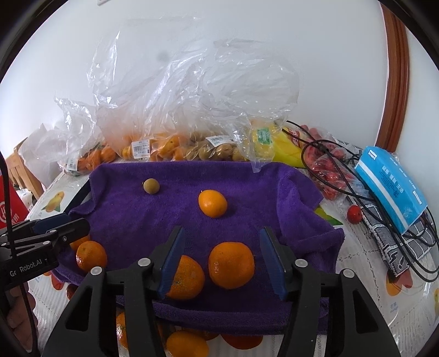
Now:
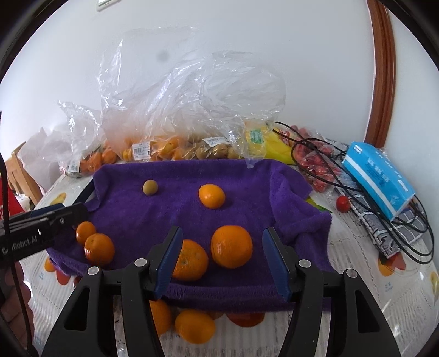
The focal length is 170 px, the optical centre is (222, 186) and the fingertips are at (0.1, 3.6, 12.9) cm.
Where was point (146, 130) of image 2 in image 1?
[145, 127]
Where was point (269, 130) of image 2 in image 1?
[278, 130]
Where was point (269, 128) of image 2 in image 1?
[278, 128]
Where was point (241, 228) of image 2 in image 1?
[242, 245]
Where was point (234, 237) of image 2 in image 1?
[234, 255]
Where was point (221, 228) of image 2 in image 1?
[220, 245]
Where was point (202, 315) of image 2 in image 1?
[195, 338]
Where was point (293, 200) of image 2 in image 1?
[302, 212]
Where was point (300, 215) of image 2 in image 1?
[310, 231]
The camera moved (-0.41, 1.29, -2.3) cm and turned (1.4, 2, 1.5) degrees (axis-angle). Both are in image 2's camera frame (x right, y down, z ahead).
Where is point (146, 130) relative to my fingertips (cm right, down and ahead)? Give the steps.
Match in image 1: (145, 127)
Lens distortion: too large to triangulate
Depth ~ 29.2 cm
Right of the camera ~ -14.7 cm
Down from the camera ~ -11.0 cm
From the fingertips = (right, down, depth) - fingertips = (-14.7, -11.0, 29.2) - (0.1, 3.6, 12.9) = (-14.8, -14.6, 16.3) cm
Between the fingers? no
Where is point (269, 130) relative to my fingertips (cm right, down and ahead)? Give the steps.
Match in image 1: (278, 130)
Lens distortion: small
With the camera's turn undone = (278, 130) rotated by (-1.4, -2, -1.5) degrees = (270, 134)
Disparity in y = 134 - 130 = 4 px, too small to triangulate
Depth ~ 28.8 cm
Right of the camera ~ 8.5 cm
Down from the camera ~ -10.2 cm
From the fingertips = (right, down, depth) - fingertips = (8.5, -10.2, 28.8) - (0.1, 3.6, 12.9) = (8.4, -13.8, 15.9) cm
Between the fingers? no
